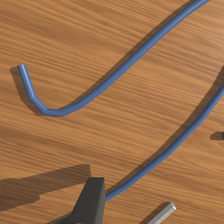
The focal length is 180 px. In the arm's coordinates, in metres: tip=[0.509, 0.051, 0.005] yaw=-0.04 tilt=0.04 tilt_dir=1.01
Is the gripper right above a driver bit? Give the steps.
Driver bit: at (156, 220)
Spot straight below the gripper: (151, 148)
Offset right in the image ≈ 0.006 m
Offset up in the image ≈ -0.071 m
Image right, in the arm's axes = (cos(yaw), sin(yaw)) = (cos(-0.04), sin(-0.04)) = (0.999, -0.040)
Image up, in the arm's axes = (-sin(yaw), cos(yaw)) = (0.040, 0.999)
Move = offset right * image right + offset up * image up = 0.006 * (0.999, -0.040) + (-0.071) * (0.040, 0.999) = (0.003, -0.071) m
New position = tip + move = (0.509, 0.051) + (0.003, -0.071) = (0.512, -0.020) m
Length of the move = sqrt(0.003^2 + (-0.071)^2) = 0.071 m
Lined up (within 0.02 m)? 0.071 >= 0.02, so no
